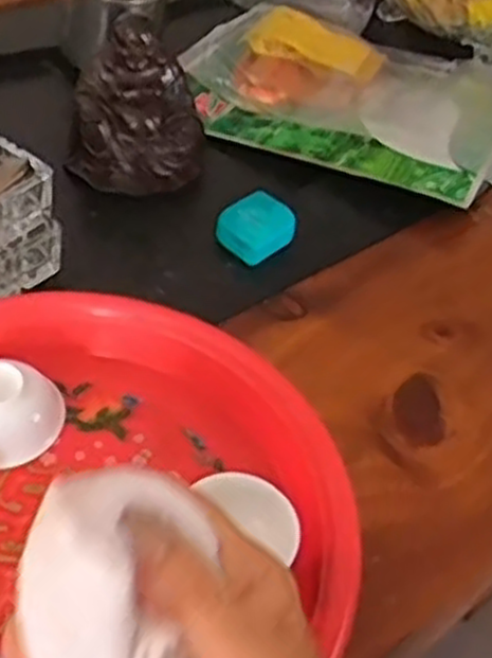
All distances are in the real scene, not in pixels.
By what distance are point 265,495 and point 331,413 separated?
83 millimetres

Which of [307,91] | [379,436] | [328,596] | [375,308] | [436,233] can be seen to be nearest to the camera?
[328,596]

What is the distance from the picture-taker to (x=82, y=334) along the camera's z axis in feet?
1.473

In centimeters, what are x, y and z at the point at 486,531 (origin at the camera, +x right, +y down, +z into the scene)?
(11.3, 9.5, 40.7)

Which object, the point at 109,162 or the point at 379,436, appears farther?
the point at 109,162

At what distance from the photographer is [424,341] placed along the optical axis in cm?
49.3

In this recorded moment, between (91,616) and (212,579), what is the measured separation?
39 millimetres

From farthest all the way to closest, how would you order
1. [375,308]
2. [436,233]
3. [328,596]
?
[436,233] → [375,308] → [328,596]

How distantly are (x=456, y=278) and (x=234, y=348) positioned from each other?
6.87 inches

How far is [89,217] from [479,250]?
257mm

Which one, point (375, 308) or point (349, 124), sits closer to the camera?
point (375, 308)

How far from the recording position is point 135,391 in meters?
0.440

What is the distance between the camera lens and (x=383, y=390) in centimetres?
46.6

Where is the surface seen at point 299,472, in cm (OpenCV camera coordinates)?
(2.5, 6.6, 39.9)

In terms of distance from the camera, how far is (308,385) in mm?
460

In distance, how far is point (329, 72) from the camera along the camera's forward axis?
66.7 cm

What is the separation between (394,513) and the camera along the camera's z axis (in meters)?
0.412

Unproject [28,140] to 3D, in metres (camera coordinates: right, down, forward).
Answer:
(-0.174, -0.151, 0.666)

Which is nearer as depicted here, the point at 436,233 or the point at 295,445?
the point at 295,445

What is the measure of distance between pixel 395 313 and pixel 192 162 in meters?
0.182

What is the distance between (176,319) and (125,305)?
29 mm

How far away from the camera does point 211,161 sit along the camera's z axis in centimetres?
59.7

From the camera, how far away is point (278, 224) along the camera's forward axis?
1.741ft
